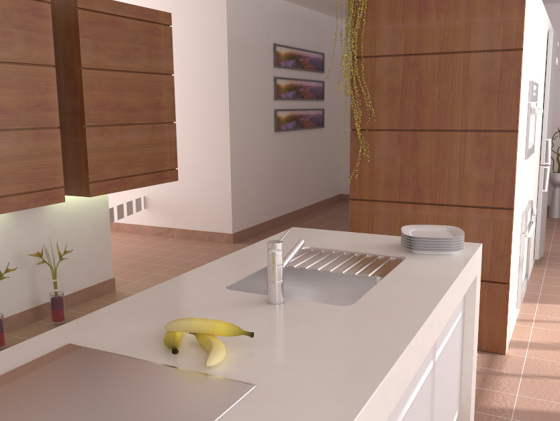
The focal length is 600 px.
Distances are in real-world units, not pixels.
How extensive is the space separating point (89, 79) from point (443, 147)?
211 cm

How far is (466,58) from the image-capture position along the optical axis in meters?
3.06

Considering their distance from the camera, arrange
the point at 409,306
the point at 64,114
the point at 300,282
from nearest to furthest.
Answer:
the point at 409,306
the point at 300,282
the point at 64,114

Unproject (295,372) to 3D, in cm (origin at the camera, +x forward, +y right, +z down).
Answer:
(121, 3, 33)

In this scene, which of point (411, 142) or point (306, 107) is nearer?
point (411, 142)

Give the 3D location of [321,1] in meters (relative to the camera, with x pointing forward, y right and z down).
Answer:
(6.71, 0.47, -2.35)

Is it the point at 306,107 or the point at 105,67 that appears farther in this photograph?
the point at 306,107

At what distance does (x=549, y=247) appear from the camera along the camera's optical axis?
5599 millimetres

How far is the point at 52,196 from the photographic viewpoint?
340 centimetres

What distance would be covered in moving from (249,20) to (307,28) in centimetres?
144

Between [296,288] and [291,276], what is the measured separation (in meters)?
0.05

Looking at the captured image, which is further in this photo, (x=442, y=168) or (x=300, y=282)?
(x=442, y=168)

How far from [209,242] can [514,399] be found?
12.4 feet

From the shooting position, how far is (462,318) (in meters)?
2.26

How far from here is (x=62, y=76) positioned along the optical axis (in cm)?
361

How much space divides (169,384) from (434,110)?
2.43m

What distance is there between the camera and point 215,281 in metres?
1.86

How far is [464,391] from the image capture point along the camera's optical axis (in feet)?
7.67

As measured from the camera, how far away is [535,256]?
16.2ft

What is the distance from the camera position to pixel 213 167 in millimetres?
5905

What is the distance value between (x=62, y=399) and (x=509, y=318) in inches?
108

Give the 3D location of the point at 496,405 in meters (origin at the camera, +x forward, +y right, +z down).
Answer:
(2.67, 0.98, 0.88)

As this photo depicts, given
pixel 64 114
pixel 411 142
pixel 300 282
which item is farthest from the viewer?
pixel 64 114
